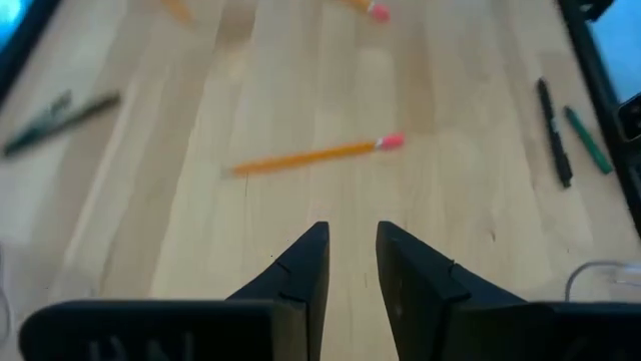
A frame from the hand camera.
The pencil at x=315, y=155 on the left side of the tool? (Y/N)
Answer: Y.
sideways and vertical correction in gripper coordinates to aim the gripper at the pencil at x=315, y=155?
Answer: Left 1.9 cm, down 3.8 cm.
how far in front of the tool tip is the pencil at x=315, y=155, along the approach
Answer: 25.1 cm.
